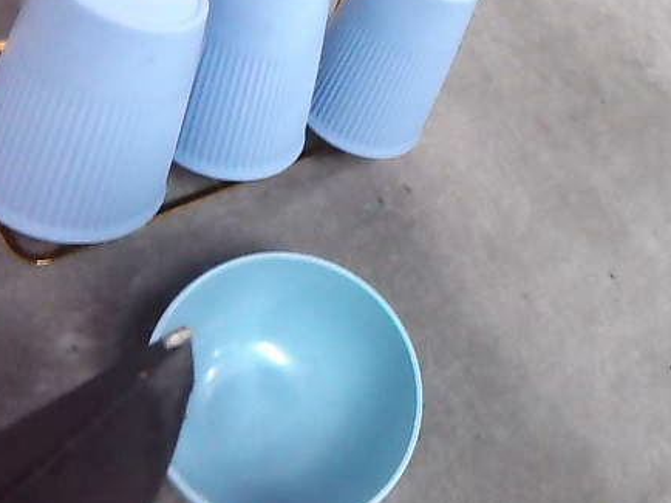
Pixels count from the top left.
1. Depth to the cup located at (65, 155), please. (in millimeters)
270 mm
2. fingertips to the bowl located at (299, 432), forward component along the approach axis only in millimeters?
163 mm
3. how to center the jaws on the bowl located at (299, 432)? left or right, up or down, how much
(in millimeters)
left by 66 mm and down by 157 mm
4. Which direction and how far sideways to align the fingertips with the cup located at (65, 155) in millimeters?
left by 143 mm
